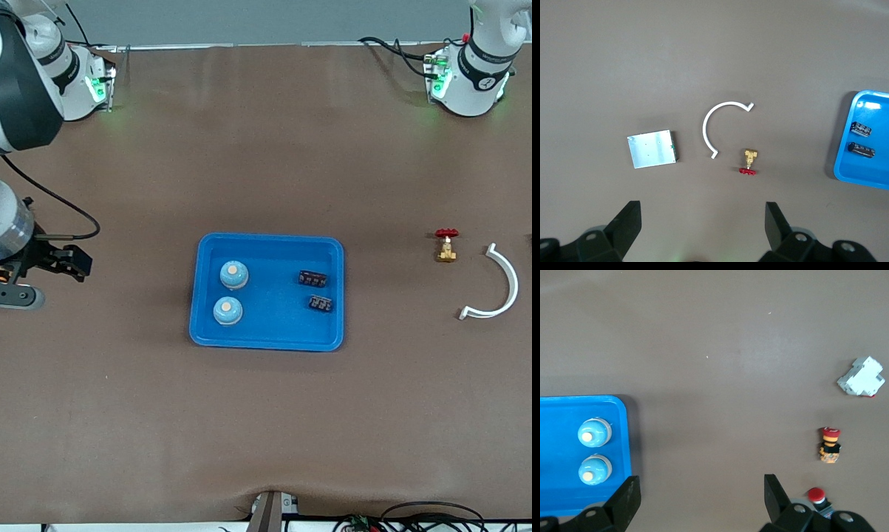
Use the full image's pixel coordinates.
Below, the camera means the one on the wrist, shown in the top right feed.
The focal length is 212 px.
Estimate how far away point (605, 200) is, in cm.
68.9
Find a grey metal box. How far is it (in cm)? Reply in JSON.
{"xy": [653, 148], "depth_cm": 61.7}
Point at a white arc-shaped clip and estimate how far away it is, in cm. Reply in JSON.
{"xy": [704, 125], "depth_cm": 62.2}
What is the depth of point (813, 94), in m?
0.602
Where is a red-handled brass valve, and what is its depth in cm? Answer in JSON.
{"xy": [748, 162], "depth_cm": 61.5}
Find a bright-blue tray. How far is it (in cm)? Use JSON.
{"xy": [853, 171], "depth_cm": 62.5}
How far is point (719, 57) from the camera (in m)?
0.604
